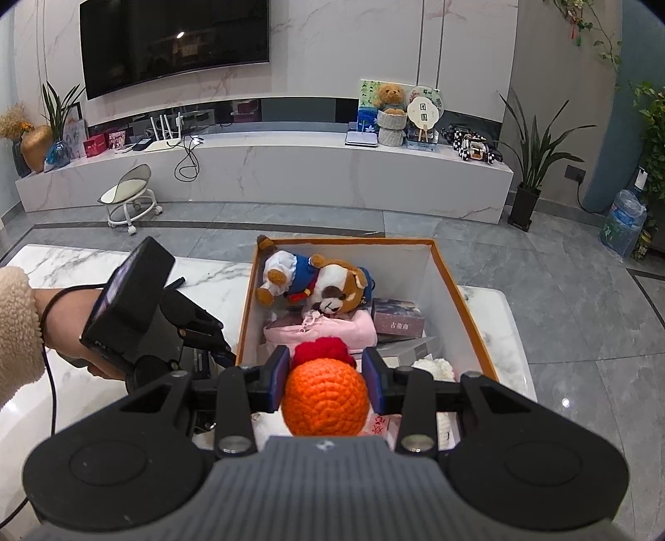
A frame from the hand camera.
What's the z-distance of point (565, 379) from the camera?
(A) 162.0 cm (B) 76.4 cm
B
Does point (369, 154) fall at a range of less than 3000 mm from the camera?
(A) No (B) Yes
B
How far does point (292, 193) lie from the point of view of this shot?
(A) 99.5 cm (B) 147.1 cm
B
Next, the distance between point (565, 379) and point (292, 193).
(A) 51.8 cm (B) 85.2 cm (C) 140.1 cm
C
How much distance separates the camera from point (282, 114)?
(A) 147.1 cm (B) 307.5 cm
A
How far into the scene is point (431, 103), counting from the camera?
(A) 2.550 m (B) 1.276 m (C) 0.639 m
B
